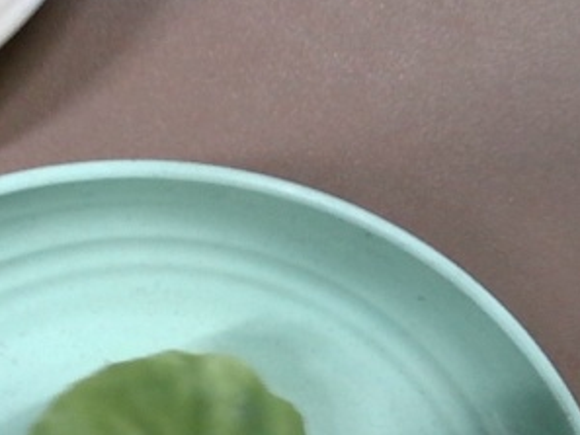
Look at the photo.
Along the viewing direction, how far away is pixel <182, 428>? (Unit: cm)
13.5 cm
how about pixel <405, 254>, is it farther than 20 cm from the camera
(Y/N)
N
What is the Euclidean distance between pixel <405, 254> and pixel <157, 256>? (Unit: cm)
5.1 cm
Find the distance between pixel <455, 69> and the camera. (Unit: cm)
16.8 cm
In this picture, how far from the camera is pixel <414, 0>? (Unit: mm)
170 mm
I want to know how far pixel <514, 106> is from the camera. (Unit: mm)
169 mm
